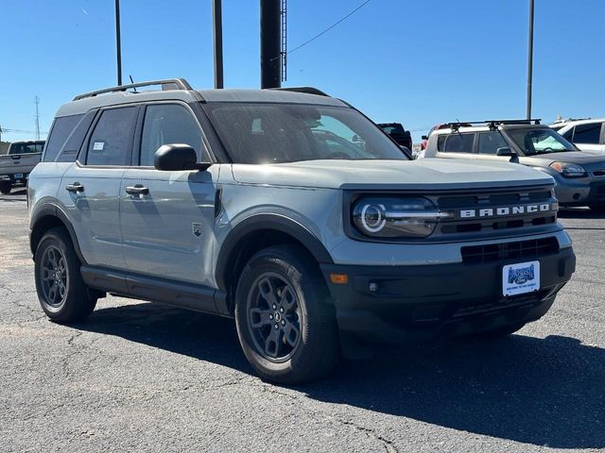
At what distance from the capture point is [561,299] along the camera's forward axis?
21.8 ft

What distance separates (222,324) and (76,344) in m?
1.21

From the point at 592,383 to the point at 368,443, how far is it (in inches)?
63.8

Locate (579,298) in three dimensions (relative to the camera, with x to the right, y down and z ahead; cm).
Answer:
(252, 66, 666)

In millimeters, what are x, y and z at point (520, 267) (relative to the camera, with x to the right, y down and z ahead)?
(1234, 233, 4145)

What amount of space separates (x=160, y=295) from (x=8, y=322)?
189 centimetres

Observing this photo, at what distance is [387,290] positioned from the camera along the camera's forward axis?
3.88 meters

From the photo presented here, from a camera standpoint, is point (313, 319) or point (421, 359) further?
point (421, 359)

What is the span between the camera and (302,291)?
415 cm

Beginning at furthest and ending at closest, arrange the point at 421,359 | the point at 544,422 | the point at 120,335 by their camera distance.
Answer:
the point at 120,335, the point at 421,359, the point at 544,422

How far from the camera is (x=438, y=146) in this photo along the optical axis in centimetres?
1468

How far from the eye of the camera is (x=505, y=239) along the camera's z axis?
4160mm

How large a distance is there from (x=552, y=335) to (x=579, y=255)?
416cm

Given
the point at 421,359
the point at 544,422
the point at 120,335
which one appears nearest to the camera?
the point at 544,422

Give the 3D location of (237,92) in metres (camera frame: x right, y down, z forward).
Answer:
(-0.48, -1.00, 5.46)

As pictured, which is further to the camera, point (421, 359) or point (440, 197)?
point (421, 359)

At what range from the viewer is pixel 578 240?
10672mm

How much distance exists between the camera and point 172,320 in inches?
253

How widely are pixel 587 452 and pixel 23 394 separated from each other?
3140mm

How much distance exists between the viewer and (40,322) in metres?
6.35

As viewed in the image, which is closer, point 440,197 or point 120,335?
point 440,197

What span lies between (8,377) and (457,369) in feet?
9.44

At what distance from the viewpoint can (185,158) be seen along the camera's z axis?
4.73 meters
